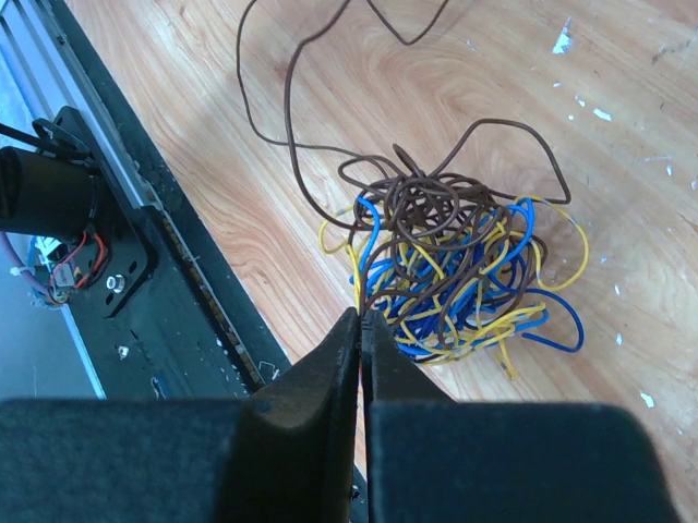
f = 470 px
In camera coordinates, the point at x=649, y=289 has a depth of 0.187 m.
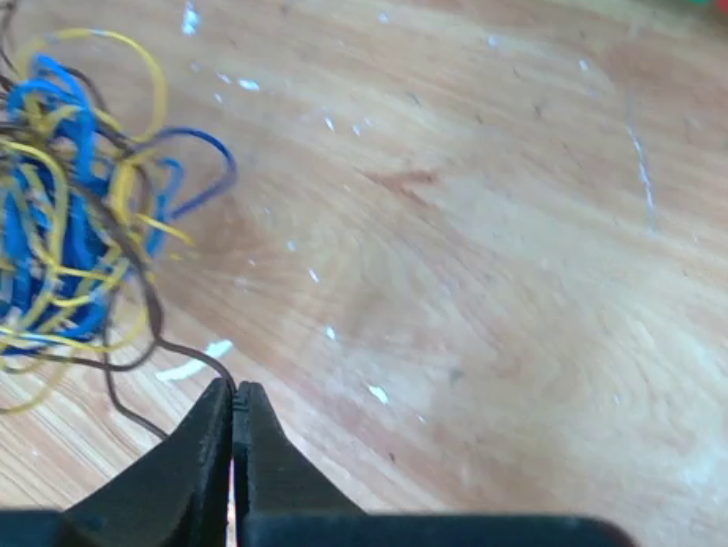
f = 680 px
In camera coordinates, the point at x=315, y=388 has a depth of 0.232 m.
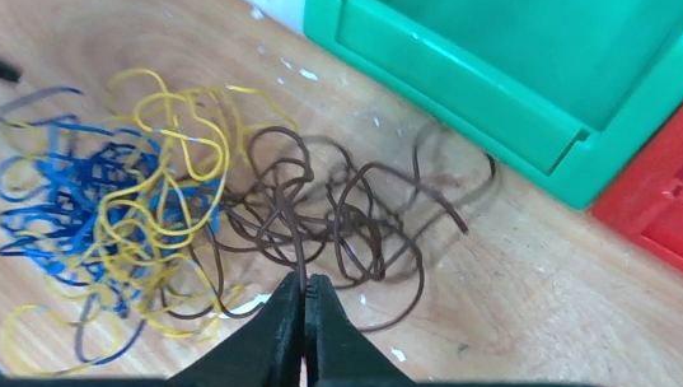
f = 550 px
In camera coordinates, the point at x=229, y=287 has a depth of 0.243 m.
